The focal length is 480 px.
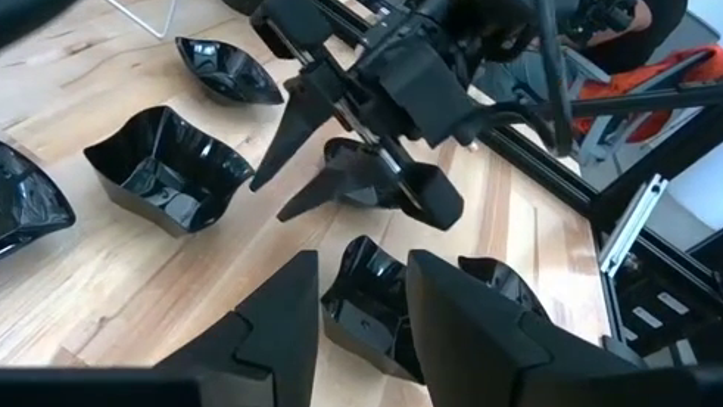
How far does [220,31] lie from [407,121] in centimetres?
33.3

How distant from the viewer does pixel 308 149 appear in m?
0.464

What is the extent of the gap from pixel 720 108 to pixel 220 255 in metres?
0.614

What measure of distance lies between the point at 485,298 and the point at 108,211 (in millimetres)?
288

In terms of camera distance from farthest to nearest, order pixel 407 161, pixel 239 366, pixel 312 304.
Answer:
pixel 407 161 > pixel 312 304 > pixel 239 366

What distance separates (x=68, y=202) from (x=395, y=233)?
27.7cm

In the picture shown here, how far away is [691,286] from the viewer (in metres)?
0.723

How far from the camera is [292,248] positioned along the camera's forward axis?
368mm

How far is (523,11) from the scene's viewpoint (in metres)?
0.245

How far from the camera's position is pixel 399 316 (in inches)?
14.41

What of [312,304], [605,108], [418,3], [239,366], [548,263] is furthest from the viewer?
[605,108]

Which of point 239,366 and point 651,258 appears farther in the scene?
point 651,258

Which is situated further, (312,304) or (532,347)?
(312,304)

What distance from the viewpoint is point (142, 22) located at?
0.456 metres

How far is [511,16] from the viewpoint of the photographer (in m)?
0.252

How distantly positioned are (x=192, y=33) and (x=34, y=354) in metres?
0.372

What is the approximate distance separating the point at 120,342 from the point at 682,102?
0.665 metres

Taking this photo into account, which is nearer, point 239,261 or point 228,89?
point 239,261

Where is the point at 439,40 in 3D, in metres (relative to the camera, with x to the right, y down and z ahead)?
(0.046, -0.097, 0.286)

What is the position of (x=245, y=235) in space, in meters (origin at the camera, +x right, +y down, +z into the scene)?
(-0.087, 0.023, 0.351)

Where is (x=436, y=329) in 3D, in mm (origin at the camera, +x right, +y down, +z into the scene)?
(13, 23, 89)

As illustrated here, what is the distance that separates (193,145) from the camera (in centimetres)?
34.3

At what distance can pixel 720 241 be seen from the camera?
9.043ft
